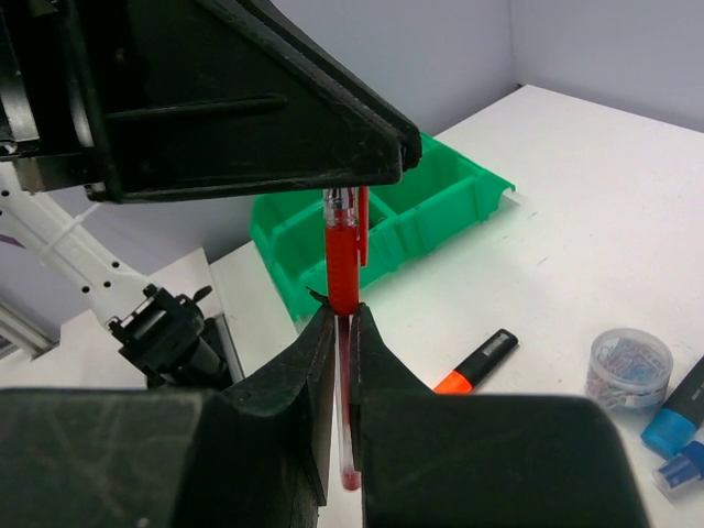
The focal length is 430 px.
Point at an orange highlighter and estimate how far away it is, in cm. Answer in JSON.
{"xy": [475, 364], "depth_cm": 43.2}
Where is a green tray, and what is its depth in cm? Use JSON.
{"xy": [440, 209], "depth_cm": 55.2}
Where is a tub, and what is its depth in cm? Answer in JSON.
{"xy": [629, 369], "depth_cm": 35.4}
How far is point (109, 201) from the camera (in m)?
0.13
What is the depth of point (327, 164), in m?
0.12
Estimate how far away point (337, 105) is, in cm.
11.0
